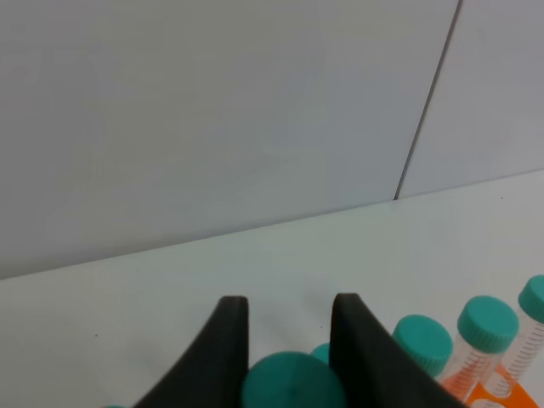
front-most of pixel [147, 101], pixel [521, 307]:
Pixel [521, 307].
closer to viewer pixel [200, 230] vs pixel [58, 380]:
Pixel [58, 380].
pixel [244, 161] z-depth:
412 mm.
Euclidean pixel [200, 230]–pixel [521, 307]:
269 mm.
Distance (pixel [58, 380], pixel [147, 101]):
182 mm.
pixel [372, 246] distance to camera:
467 mm.
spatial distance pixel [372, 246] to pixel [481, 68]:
190 mm.
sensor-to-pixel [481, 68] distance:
472 mm.
